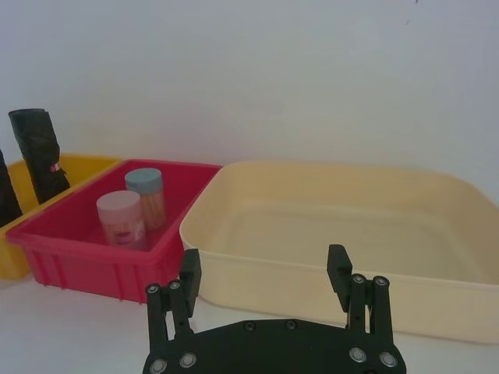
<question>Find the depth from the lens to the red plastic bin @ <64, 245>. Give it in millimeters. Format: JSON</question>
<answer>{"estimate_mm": 308}</answer>
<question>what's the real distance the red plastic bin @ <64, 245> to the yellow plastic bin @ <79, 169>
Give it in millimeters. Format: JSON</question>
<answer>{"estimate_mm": 279}</answer>
